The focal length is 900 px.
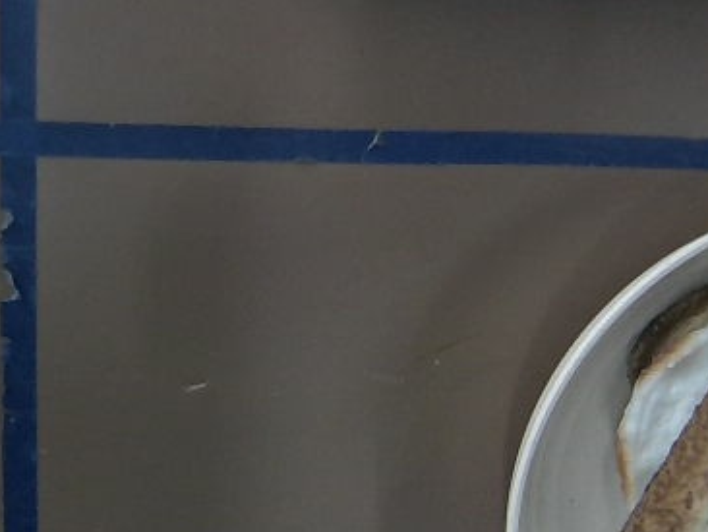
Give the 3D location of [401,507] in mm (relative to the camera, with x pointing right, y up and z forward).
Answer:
(15, -78, 292)

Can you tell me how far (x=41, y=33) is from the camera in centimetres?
23.4

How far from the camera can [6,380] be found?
251 millimetres

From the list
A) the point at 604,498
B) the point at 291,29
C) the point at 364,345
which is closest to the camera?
the point at 291,29

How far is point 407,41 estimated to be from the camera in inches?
10.23

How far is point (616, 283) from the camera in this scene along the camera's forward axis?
293 mm

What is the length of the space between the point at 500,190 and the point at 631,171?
4.3cm

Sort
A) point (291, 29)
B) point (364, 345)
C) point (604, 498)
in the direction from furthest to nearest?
point (604, 498), point (364, 345), point (291, 29)

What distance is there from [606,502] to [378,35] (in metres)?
0.167

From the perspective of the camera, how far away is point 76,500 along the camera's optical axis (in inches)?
10.37

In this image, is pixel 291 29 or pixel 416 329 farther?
pixel 416 329

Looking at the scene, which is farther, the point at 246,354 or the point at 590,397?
the point at 590,397

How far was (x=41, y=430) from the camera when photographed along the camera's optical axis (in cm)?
25.6

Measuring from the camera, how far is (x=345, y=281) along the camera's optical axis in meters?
0.270

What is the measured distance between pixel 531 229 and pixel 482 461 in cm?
7.7

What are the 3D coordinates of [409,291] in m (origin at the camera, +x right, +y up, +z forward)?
(0.017, -0.008, 0.276)

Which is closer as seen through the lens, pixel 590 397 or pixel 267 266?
pixel 267 266

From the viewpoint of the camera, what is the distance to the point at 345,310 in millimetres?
272

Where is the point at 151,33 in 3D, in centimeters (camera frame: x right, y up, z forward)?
(-5.5, 6.3, 24.1)

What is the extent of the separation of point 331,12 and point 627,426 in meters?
0.152

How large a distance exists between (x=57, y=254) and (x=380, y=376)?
0.104 m

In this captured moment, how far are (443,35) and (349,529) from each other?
0.156 m

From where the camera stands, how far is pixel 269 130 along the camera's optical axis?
0.836 feet
